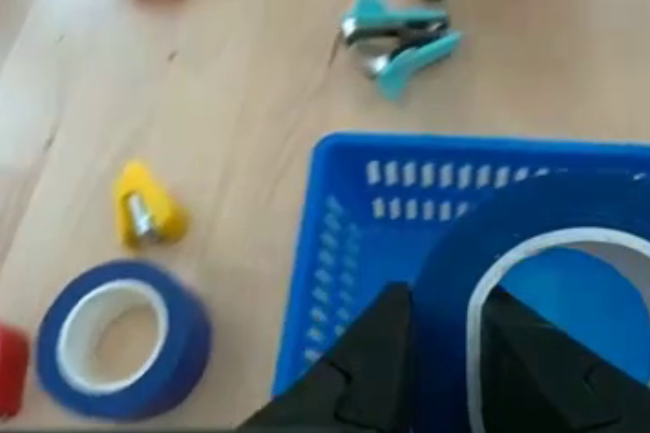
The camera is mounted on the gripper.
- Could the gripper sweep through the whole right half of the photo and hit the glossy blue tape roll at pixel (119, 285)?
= no
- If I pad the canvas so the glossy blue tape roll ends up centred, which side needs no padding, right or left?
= right
